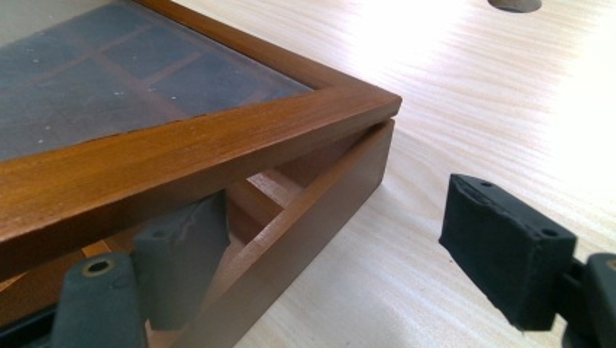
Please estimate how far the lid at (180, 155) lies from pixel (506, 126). Approximately 22.0 cm.
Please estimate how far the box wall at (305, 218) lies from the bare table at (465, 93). Approximately 19.0 cm.
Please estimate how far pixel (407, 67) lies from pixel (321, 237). Approximately 17.9 cm.
